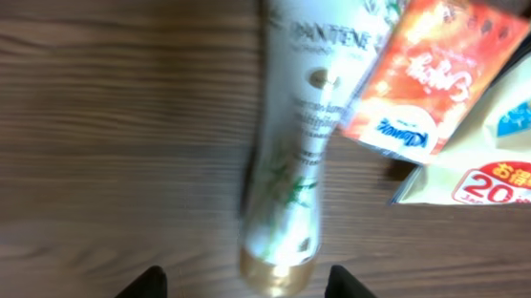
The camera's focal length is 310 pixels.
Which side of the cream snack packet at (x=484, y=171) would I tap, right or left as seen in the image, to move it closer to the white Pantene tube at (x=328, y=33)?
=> right
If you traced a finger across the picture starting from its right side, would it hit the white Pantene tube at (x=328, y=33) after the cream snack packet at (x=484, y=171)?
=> yes
